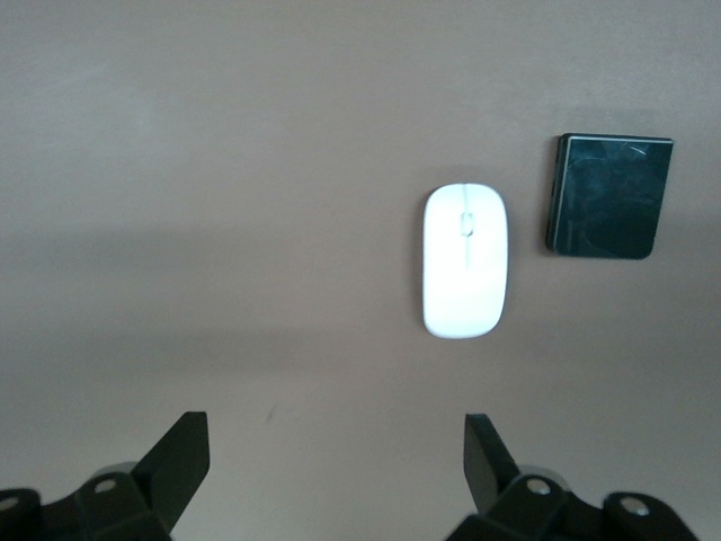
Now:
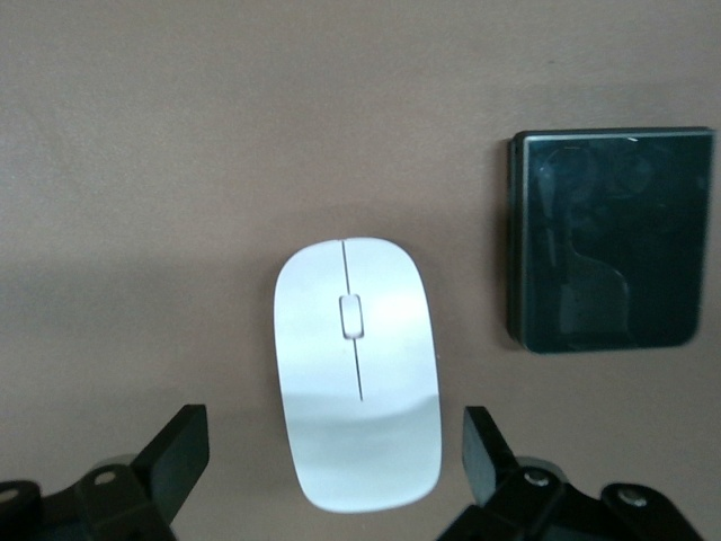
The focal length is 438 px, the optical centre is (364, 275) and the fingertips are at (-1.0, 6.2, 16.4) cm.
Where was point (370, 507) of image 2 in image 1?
[461, 332]
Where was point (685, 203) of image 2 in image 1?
[653, 181]
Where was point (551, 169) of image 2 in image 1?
[581, 155]
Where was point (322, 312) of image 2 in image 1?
[451, 220]
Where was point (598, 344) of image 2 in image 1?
[594, 253]
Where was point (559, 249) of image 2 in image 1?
[580, 200]
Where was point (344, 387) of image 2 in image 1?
[458, 261]
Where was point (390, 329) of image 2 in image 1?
[485, 233]
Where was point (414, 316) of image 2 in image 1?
[498, 228]
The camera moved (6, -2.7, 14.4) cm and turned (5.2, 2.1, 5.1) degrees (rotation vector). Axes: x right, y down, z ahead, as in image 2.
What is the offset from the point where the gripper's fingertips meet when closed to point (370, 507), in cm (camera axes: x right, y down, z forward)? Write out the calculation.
Match in image 1: (461, 332)
Lens distortion: small
Without the rotation = (461, 332) rotated by (-5.2, -2.1, -5.1) degrees = (452, 364)
Disparity in y = 364 − 507 = -143 px
Pixels from centre = 364 − 275 = 89 px
Depth = (focal length × move down − pixels from centre × move ahead) / disparity = (438 × (-2.7) − 89 × 14.4) / (-143) = (-1182.6 − 1281.6) / (-143) = -2464.2 / (-143) = 17.2 cm
Right of the camera = (x − centre x) × depth / focal length = (370 − 364) × 17.2 / 438 = 0.2 cm
Down from the camera = (y − centre y) × depth / focal length = (507 − 275) × 17.2 / 438 = 9.1 cm
From the fingertips = (right, down, depth) − fingertips = (0.2, 9.1, 17.2) − (-1.0, 6.2, 16.4) = (1.2, 2.9, 0.8) cm
Is that point where the fingertips would close? no
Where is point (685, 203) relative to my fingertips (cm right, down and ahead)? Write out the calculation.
Match in image 1: (653, 181)
Lens distortion: small
Without the rotation = (653, 181) rotated by (-5.2, -2.1, -5.1) degrees = (618, 200)
Disparity in x = 618 − 685 = -67 px
Pixels from centre = 618 − 364 = 254 px
Depth = (focal length × move right − pixels from centre × move ahead) / disparity = (438 × 6 − 254 × 14.4) / (-67) = (2628 − 3657.6) / (-67) = -1029.6 / (-67) = 15.4 cm
Right of the camera = (x − centre x) × depth / focal length = (685 − 364) × 15.4 / 438 = 11.3 cm
Down from the camera = (y − centre y) × depth / focal length = (203 − 275) × 15.4 / 438 = -2.5 cm
From the fingertips = (right, down, depth) − fingertips = (11.3, -2.5, 15.4) − (-1.0, 6.2, 16.4) = (12.3, -8.7, -1.0) cm
Is that point where the fingertips would close? no
